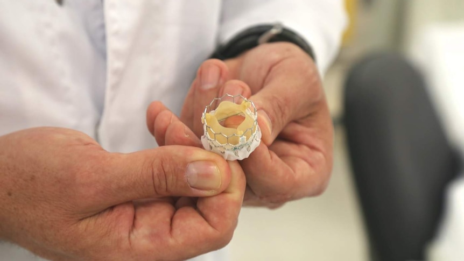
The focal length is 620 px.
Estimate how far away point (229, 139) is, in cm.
28.6
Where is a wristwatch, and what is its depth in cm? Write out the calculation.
Location: (260, 39)
Endpoints: (213, 53), (303, 39)
Size in the image = sqrt((303 - 213)**2 + (53 - 39)**2) = 91 px
True size ~ 6.0 cm
Distance from the camera = focal length * true size / size in the image = 620 * 6.0 / 91 = 40.9 cm
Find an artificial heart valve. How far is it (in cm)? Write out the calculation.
Location: (231, 127)
Endpoints: (225, 94), (237, 159)
Size in the image = sqrt((237 - 225)**2 + (159 - 94)**2) = 66 px
True size ~ 3.1 cm
Distance from the camera = focal length * true size / size in the image = 620 * 3.1 / 66 = 29.1 cm
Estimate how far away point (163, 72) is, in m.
0.390
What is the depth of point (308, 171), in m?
0.354
